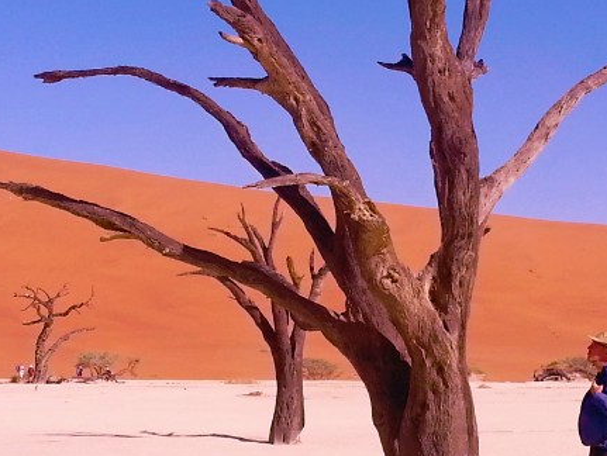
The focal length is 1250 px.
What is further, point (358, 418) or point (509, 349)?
point (509, 349)

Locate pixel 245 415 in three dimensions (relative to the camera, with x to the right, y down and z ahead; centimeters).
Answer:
(-93, 306, 2061)

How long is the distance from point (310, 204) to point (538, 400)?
1837 cm

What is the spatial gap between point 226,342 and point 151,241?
40.6 meters

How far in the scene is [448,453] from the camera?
6521 mm

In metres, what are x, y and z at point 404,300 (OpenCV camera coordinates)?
(0.51, 0.36, 6.21)

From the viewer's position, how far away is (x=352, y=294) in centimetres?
691

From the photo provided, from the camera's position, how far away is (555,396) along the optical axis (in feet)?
84.2

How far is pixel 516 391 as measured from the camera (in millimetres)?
26880

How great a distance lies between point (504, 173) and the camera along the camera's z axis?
6.74 metres

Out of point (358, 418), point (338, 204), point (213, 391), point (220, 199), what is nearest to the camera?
point (338, 204)

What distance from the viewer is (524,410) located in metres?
21.9

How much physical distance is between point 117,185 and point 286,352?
205 ft

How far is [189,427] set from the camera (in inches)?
724

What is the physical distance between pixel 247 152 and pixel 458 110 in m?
1.37

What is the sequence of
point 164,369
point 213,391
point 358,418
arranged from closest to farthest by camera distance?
1. point 358,418
2. point 213,391
3. point 164,369

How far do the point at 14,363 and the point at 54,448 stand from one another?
84.7 ft

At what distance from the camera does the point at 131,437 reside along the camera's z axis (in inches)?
654

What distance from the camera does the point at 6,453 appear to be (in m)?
14.4

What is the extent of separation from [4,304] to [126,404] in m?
26.1

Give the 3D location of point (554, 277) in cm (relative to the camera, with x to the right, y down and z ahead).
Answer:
(1328, 265, 6564)
